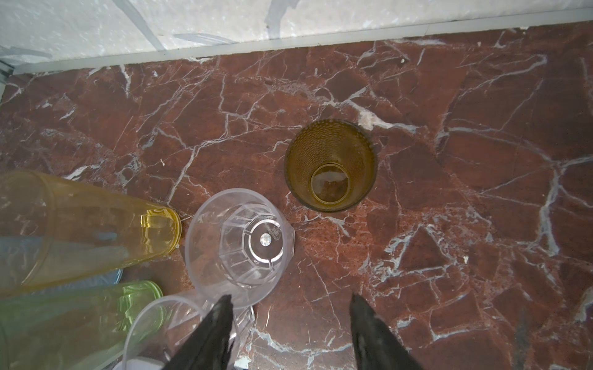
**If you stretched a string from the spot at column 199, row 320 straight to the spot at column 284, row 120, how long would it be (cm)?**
23.9 centimetres

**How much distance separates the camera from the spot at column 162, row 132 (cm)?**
30.8 centimetres

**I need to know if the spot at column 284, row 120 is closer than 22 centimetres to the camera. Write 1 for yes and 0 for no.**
0

